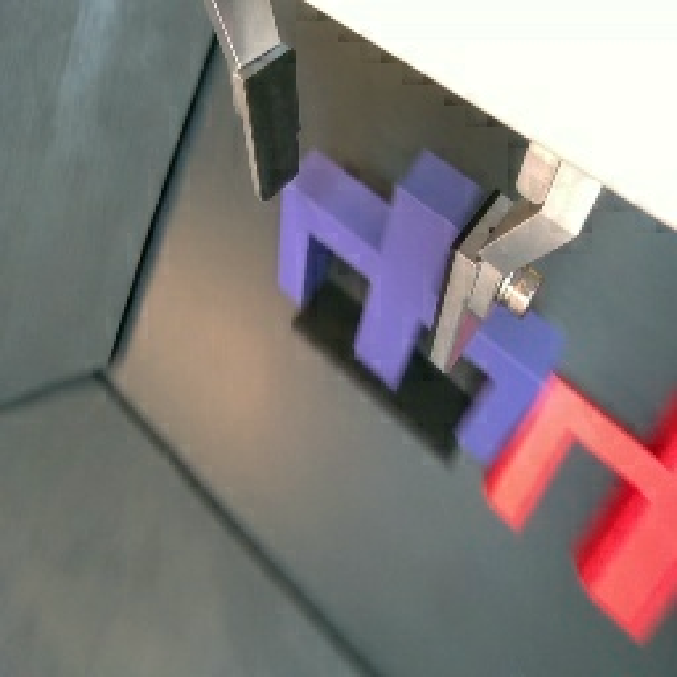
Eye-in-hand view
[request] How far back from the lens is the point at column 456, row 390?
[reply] 26.4 centimeters
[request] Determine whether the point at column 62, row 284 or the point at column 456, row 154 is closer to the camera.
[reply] The point at column 456, row 154
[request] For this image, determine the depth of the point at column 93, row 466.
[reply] 34.2 centimeters
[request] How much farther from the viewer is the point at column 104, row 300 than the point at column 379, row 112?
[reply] 6.6 centimeters
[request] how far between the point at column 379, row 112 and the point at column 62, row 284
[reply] 26.6 centimeters
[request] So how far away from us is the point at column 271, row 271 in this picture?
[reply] 31.3 centimeters
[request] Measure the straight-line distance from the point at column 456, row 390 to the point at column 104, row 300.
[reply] 28.5 centimeters
